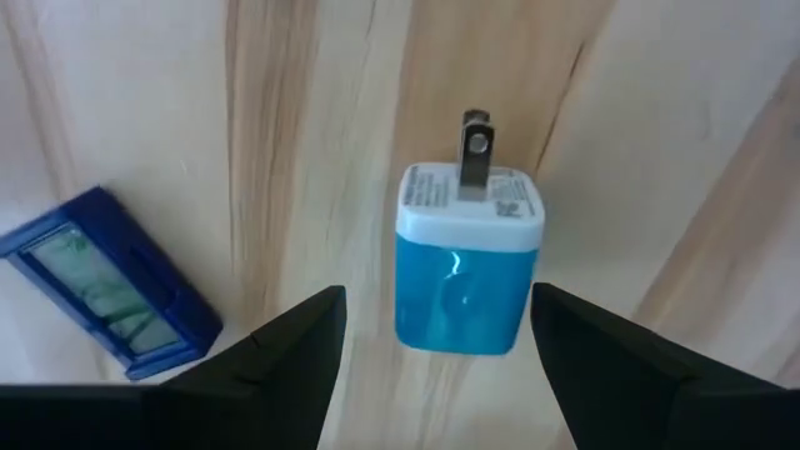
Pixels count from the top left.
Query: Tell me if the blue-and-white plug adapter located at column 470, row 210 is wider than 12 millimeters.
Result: Yep
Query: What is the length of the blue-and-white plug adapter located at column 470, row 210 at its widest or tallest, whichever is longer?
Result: 5.9 centimeters.
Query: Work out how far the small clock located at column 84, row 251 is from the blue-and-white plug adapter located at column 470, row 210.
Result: About 11.4 centimeters apart.
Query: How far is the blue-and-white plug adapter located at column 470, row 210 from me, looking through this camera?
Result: The depth is 8.6 centimeters.
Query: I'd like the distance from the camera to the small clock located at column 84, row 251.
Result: Around 11.9 centimeters.
